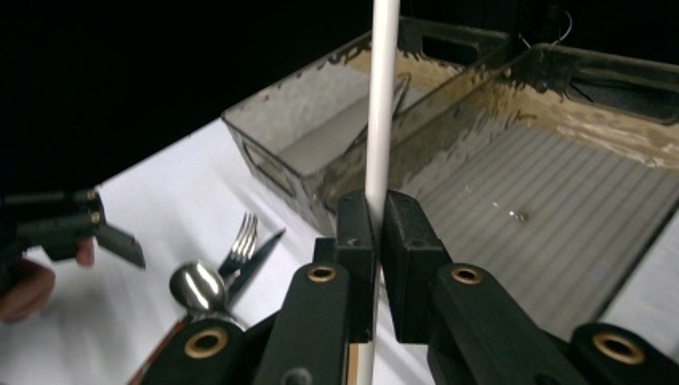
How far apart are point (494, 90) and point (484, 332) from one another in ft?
0.98

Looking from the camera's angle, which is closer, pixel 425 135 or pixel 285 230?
pixel 425 135

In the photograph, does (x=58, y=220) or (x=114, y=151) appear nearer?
(x=58, y=220)

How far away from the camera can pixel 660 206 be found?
0.26 m

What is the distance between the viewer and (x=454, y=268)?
0.230ft

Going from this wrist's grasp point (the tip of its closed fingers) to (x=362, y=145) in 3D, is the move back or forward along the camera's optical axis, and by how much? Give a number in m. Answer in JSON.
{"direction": "forward", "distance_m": 0.154}

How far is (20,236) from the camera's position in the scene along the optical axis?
0.24m

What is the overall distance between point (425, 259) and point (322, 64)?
36.4cm

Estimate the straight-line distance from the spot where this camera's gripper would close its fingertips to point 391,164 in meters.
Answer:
0.15

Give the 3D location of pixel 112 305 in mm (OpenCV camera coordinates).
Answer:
(-200, 100, 306)

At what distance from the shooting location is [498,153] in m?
0.33

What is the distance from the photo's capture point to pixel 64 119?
62.9 centimetres

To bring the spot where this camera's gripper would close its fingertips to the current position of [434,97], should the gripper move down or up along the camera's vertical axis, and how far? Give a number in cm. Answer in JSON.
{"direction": "up", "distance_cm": 8.9}

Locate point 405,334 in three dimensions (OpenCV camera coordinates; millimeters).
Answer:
(15, 31, 77)

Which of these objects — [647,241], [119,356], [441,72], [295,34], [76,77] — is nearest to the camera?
[647,241]

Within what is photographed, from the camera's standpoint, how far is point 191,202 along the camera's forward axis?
1.254 feet

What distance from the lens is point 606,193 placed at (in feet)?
0.90

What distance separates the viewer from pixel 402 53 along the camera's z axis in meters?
0.46

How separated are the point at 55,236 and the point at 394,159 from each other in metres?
0.25

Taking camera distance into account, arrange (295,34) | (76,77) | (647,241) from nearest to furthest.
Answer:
(647,241), (76,77), (295,34)

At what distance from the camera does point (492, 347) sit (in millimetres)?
50

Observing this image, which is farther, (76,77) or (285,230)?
(76,77)

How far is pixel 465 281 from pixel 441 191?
257mm

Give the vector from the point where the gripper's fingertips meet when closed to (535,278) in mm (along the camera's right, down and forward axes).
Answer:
(127, 53, 127)

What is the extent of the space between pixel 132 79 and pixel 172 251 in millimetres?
518

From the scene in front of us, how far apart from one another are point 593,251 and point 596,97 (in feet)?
4.80

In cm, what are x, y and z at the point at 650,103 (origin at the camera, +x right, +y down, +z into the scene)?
(114.6, -32.7, 127.2)
